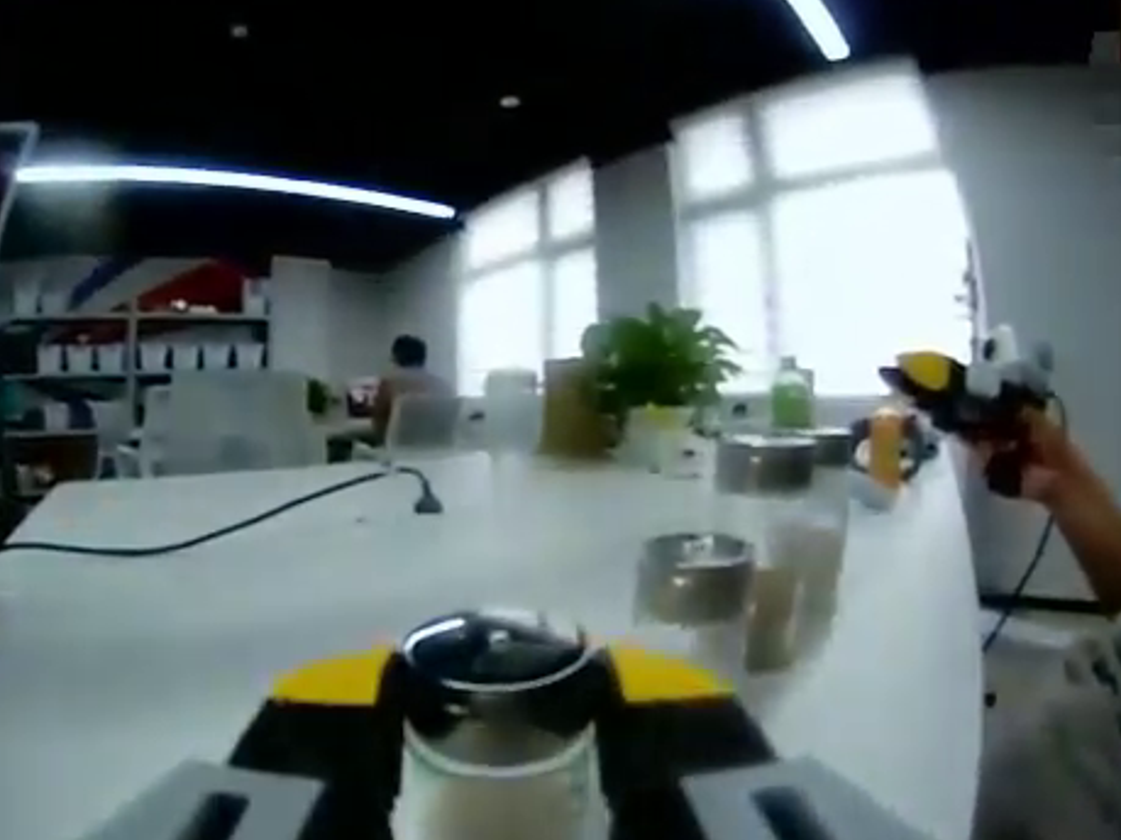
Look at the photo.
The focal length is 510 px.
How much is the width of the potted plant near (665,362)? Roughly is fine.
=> 293 millimetres
